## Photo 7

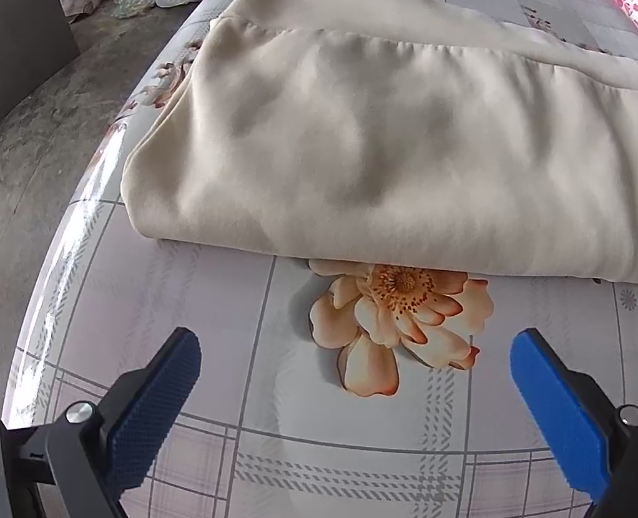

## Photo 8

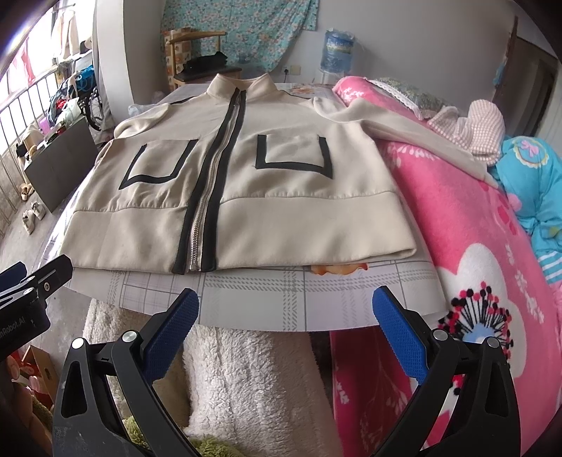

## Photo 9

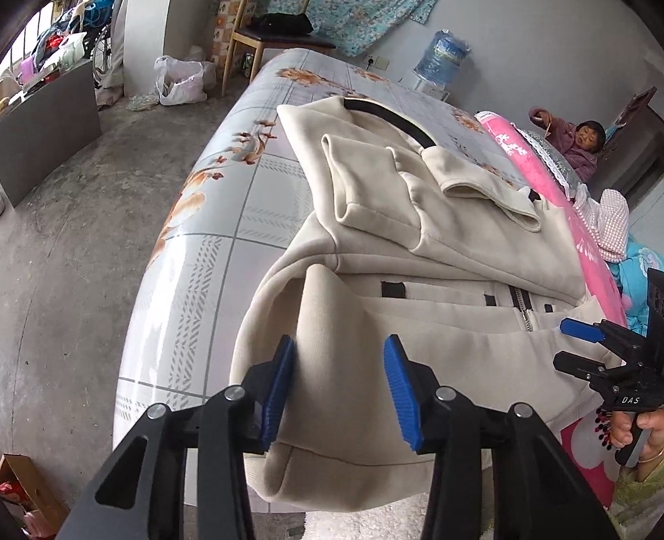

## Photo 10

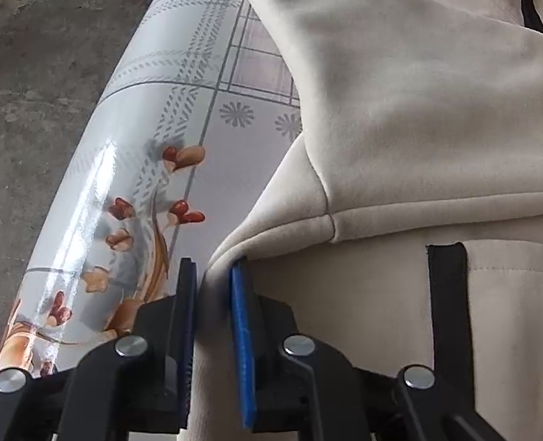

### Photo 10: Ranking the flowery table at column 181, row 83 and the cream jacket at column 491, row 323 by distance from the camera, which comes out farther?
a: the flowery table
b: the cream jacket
a

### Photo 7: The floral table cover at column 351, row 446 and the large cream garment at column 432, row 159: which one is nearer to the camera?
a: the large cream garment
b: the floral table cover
b

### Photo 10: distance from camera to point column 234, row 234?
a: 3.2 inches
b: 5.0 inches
b

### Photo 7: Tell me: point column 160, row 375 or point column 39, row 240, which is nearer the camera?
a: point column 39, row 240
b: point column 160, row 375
b

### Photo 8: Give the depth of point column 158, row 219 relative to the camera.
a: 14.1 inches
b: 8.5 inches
b

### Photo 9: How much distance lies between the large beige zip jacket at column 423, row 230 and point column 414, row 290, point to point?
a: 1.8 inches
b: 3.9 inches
a

